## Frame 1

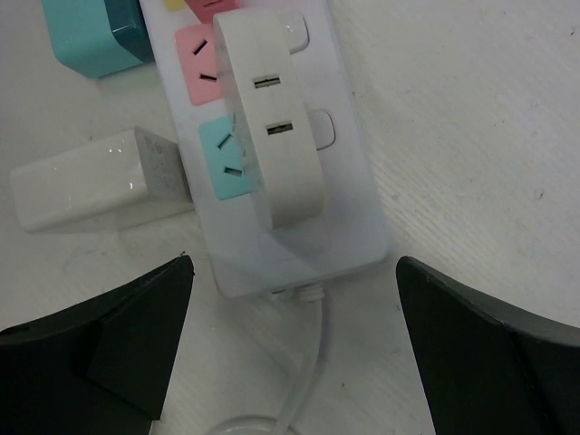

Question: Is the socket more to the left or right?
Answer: Left.

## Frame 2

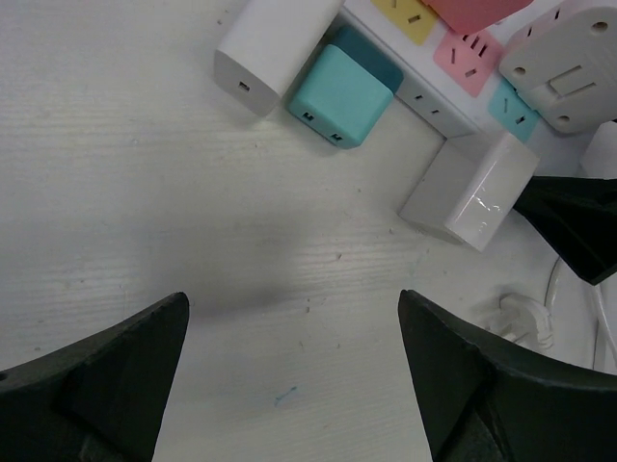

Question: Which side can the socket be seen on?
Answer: Right.

